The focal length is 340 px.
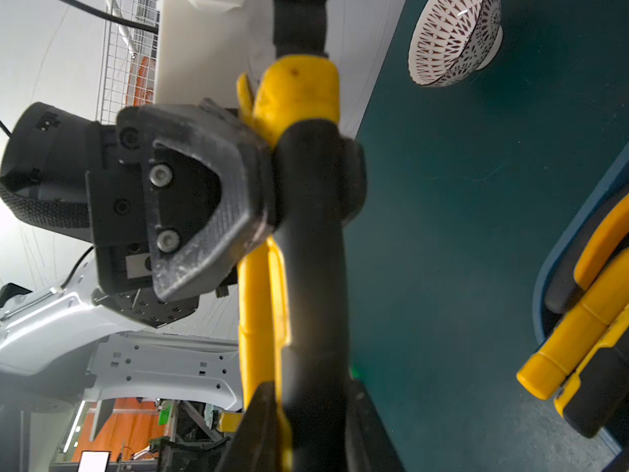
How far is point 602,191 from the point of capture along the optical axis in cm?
19.0

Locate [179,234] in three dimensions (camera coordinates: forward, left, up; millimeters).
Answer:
(121, 48, 1)

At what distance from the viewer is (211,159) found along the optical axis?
0.09 metres

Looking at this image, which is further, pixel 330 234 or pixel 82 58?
pixel 82 58

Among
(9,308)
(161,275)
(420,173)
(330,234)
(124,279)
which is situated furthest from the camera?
(420,173)

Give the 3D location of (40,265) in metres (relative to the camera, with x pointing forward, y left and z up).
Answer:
(0.657, 0.537, -0.052)

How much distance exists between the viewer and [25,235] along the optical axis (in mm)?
619

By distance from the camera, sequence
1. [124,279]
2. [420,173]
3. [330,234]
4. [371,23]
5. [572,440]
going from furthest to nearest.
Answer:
[371,23], [420,173], [572,440], [124,279], [330,234]

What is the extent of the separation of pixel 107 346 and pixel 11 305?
124 mm

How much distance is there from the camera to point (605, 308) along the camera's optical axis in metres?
0.19

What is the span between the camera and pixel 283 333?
0.07m

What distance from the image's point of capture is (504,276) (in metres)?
0.31

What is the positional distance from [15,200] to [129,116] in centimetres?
11.7

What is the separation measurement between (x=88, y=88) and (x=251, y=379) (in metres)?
0.59

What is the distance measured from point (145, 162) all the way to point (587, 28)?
34.9 cm

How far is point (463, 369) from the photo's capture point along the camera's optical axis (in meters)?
0.33

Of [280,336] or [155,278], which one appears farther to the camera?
[155,278]

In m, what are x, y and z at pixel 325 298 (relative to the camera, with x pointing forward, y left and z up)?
(0.070, -0.002, -0.011)

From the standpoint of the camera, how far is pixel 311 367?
0.07m

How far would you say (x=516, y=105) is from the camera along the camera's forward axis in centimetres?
32.6

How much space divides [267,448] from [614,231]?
0.21 m

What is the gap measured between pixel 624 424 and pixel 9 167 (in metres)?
0.33
